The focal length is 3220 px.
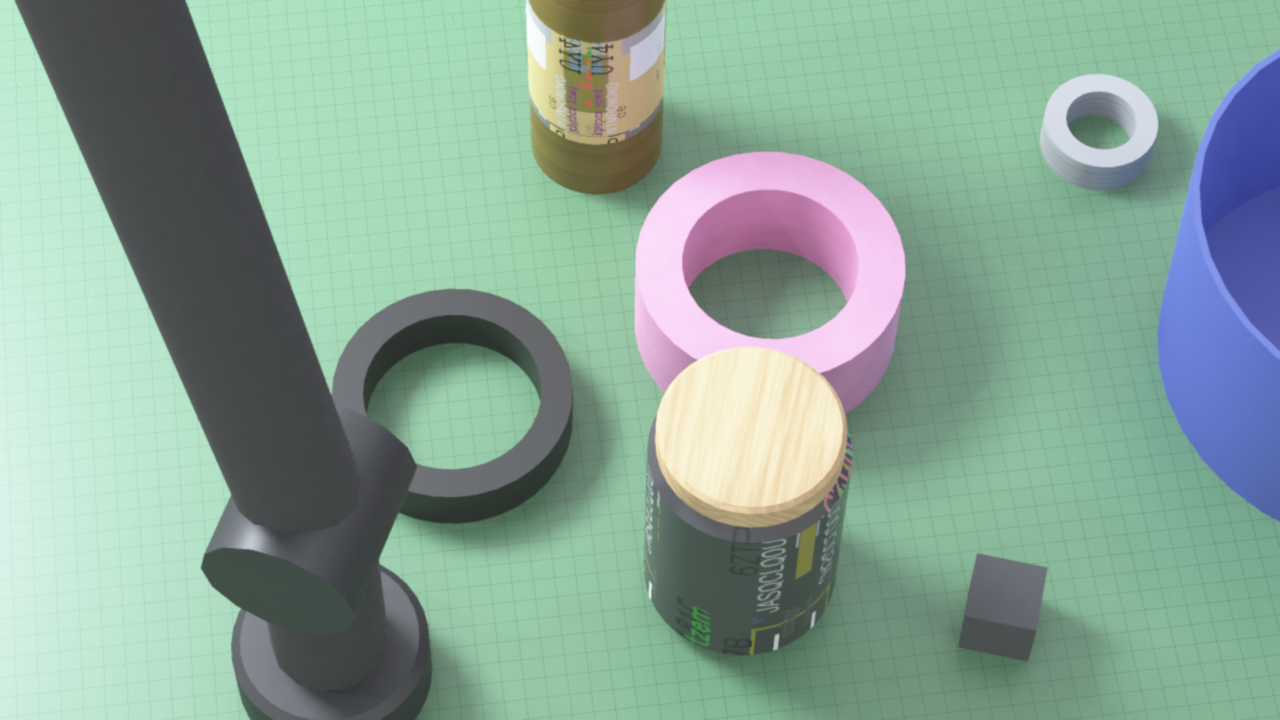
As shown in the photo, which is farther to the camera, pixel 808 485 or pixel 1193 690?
pixel 1193 690

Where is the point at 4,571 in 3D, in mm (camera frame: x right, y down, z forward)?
(-267, 89, 1350)

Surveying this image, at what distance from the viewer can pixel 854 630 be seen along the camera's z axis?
4.399ft

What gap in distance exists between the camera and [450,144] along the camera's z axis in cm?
146.3

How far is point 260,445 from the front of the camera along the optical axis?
1.121 meters

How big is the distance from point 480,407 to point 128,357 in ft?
0.512

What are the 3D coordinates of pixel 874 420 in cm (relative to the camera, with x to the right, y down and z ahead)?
(10.1, 2.6, 139.2)

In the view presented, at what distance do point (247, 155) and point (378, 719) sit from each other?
30.3cm

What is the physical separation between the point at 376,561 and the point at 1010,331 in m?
0.352

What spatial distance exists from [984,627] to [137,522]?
0.359 meters

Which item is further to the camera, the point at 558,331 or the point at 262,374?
the point at 558,331

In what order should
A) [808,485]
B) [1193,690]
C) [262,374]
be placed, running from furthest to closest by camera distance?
[1193,690] → [808,485] → [262,374]

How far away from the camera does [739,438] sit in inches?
48.89

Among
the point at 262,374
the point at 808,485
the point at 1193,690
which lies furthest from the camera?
the point at 1193,690

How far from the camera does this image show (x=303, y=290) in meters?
1.422

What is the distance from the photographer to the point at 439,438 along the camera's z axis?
138.5 cm

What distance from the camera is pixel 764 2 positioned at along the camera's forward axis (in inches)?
59.29

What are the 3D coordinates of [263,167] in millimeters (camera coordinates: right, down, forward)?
(-170, -87, 1455)

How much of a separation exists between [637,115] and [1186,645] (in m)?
0.328

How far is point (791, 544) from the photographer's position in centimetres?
124.9

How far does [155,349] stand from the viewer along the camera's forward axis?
140.6cm

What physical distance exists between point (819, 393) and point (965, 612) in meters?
0.127

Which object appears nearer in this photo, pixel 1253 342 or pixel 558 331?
pixel 1253 342
